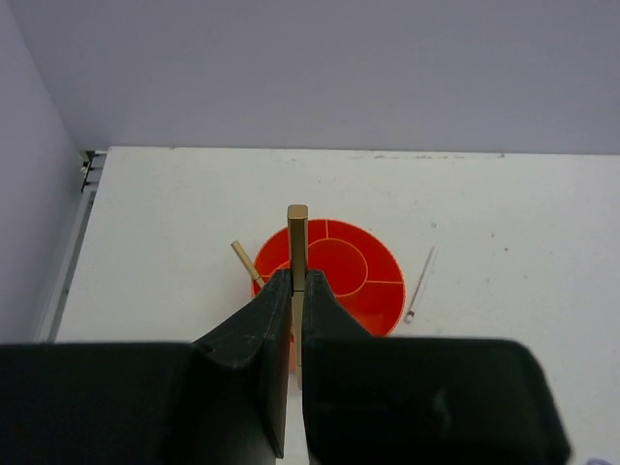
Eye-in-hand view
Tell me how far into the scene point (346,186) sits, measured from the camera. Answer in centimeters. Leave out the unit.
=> 57.6
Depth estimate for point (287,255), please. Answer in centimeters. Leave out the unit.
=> 39.1
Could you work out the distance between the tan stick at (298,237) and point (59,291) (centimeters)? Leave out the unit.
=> 42.5
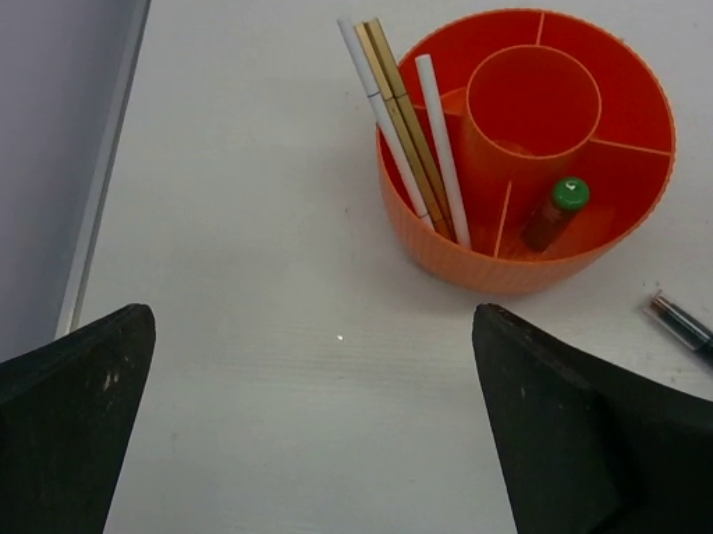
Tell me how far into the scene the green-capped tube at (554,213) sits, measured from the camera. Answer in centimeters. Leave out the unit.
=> 27.4
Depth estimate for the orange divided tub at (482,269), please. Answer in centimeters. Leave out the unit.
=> 26.8
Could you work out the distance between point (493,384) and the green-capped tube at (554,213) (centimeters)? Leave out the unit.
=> 16.4
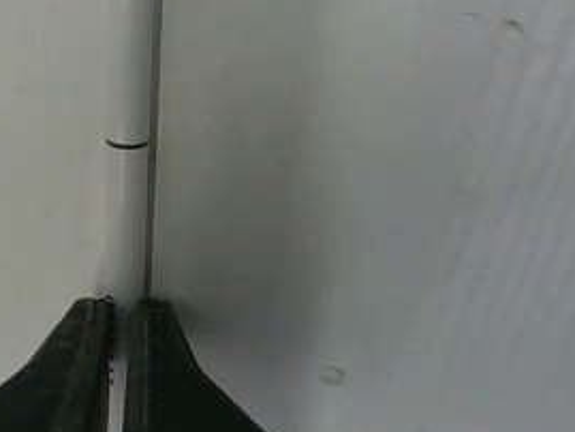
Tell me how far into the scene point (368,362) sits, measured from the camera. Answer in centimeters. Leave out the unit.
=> 15.2
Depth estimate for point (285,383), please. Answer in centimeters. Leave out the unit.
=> 15.5
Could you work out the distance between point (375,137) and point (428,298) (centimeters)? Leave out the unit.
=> 3.0
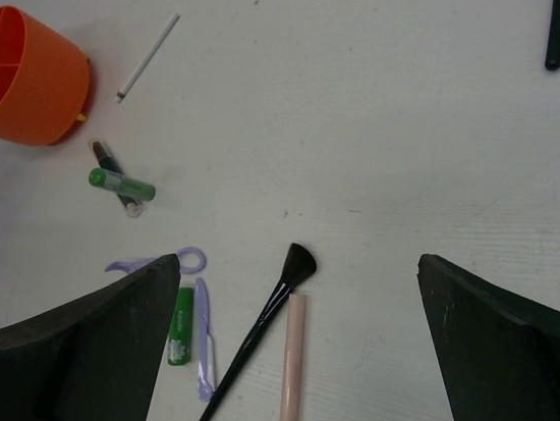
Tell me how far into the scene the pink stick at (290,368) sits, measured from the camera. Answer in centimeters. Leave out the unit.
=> 31.0
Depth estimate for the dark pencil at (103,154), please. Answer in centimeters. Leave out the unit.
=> 46.9
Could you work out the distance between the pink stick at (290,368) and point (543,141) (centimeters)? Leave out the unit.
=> 24.6
